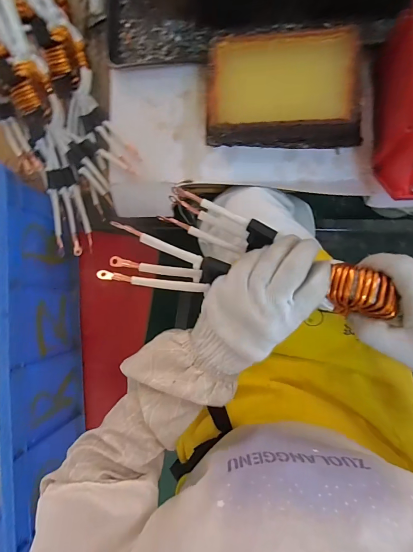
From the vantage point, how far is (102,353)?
61.7 cm

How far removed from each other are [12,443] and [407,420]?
0.514m

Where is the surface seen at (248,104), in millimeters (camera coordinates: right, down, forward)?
(58, -239, 455)

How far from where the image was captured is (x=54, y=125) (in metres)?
0.535

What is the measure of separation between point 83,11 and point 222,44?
305 mm

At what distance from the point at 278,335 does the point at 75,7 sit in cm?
67.2

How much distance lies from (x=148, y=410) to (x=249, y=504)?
0.126m

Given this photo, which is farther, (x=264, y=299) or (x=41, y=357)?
(x=41, y=357)

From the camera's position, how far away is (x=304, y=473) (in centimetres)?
24.7

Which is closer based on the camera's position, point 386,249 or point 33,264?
point 33,264

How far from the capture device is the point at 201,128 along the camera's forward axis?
52.5 centimetres

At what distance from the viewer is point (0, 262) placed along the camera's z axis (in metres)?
0.434

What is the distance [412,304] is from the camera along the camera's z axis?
287 millimetres

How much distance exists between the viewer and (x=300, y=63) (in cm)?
44.0

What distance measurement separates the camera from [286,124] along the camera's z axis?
1.461 feet

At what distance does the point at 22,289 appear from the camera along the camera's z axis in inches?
18.64

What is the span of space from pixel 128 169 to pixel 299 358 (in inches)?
15.22

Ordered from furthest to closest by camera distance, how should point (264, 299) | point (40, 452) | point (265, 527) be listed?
point (40, 452), point (264, 299), point (265, 527)

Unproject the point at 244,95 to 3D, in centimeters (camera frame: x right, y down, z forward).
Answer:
(5.3, -25.0, 45.4)

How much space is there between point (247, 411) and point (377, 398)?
0.164 metres

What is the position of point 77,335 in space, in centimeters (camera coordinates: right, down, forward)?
(-24.0, 11.0, 60.8)

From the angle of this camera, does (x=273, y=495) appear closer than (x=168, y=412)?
Yes

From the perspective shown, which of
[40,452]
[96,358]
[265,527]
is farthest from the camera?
[96,358]
